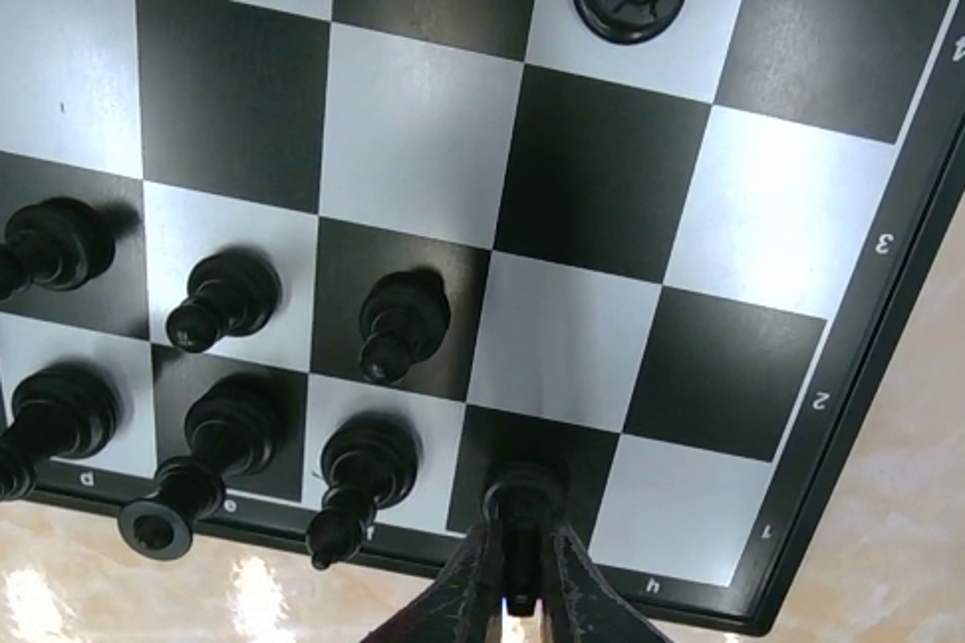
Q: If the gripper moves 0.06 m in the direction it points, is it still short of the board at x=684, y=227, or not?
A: no
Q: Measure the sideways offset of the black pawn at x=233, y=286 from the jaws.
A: left by 0.052 m
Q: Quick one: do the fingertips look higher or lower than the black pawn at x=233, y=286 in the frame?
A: lower
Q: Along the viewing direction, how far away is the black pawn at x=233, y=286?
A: 0.138 m
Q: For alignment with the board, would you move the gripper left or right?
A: right
